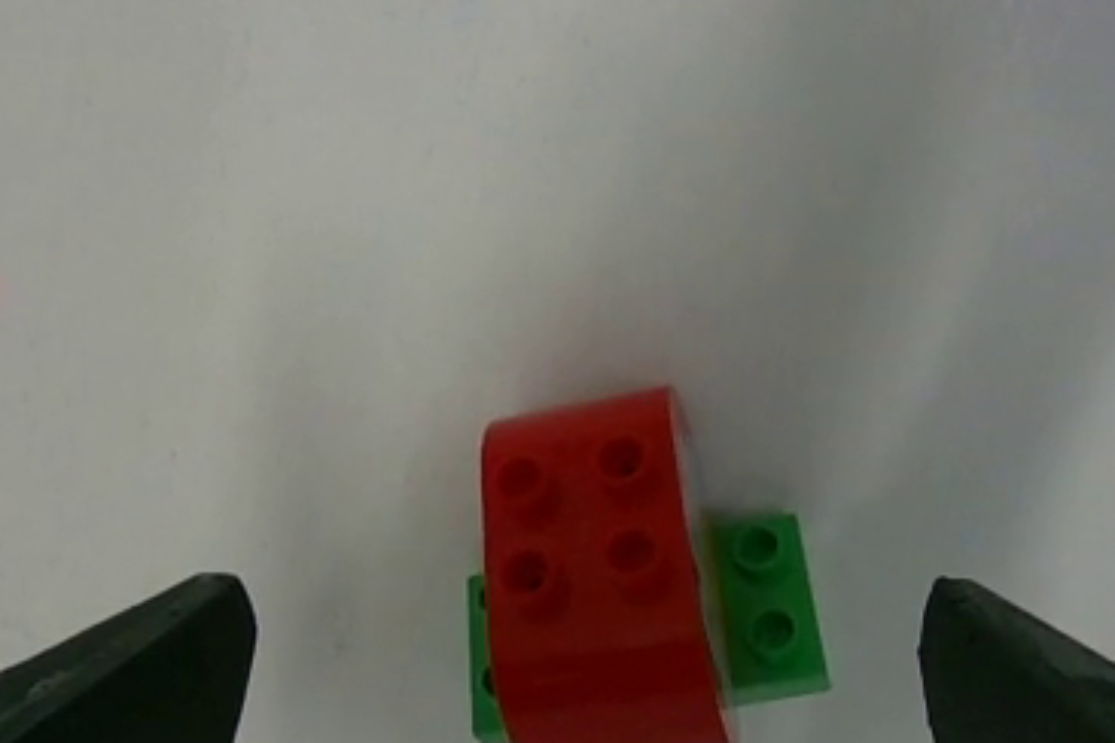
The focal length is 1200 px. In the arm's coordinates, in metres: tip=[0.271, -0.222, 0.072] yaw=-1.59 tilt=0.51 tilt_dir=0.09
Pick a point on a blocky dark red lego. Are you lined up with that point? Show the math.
Blocky dark red lego: at (595, 589)
Spot straight below the gripper: (601, 499)
Error right in the picture ≈ -0.001 m
Error up in the picture ≈ -0.010 m
Picture right, in the arm's axes = (cos(yaw), sin(yaw)) = (cos(-1.59), sin(-1.59)) = (-0.019, -1.000)
Picture up, in the arm's axes = (-sin(yaw), cos(yaw)) = (1.000, -0.019)
Move = error right * picture right + error up * picture up = -0.001 * (-0.019, -1.000) + (-0.010) * (1.000, -0.019) = (-0.010, 0.001) m
Target = tip + move = (0.271, -0.222) + (-0.010, 0.001) = (0.261, -0.221) m
Length of the move = sqrt((-0.010)^2 + 0.001^2) = 0.010 m
Lined up (within 0.02 m)? 0.010 < 0.02, so yes
